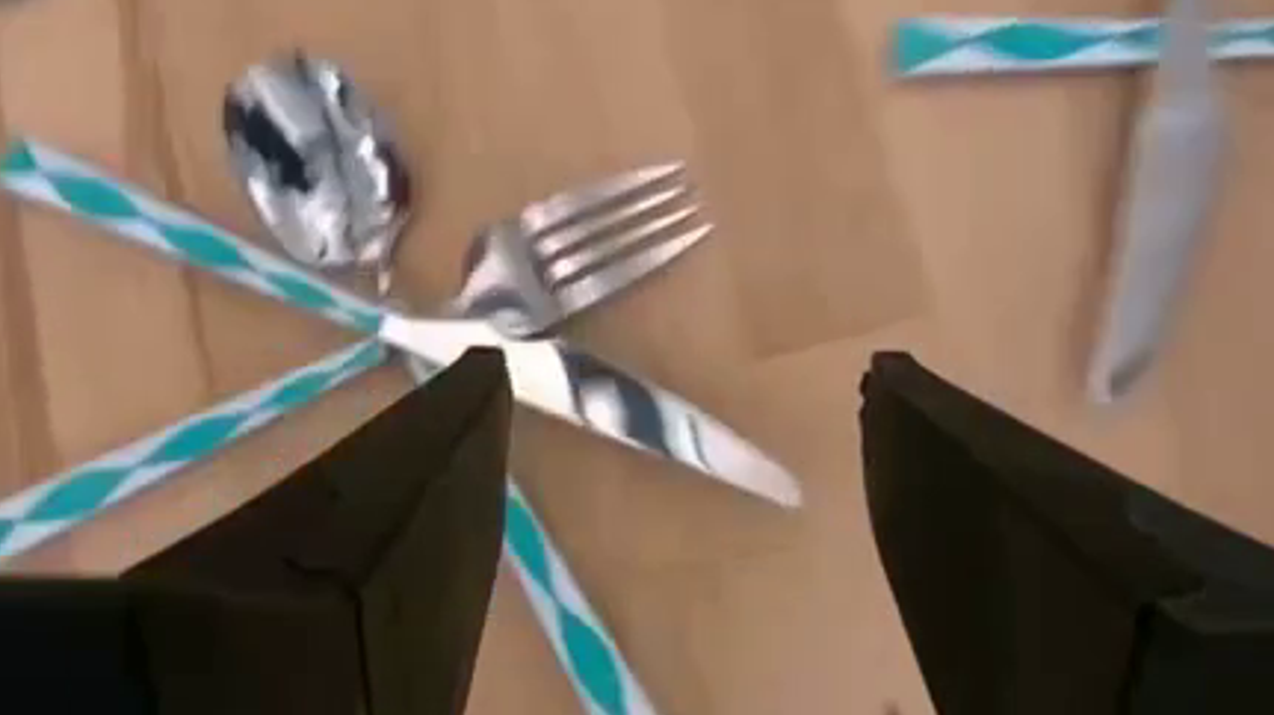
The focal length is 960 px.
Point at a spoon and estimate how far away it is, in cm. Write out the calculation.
Location: (311, 163)
Endpoints: (266, 61), (385, 285)
Size in the image = √((385 − 266)² + (285 − 61)²) = 254 px
Real size ≈ 6.6 cm
Distance from the camera = focal length × real size ÷ size in the image = 960 × 6.6 ÷ 254 = 24.9 cm
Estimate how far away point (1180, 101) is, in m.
0.240
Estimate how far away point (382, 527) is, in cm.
6.4
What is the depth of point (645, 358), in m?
0.246
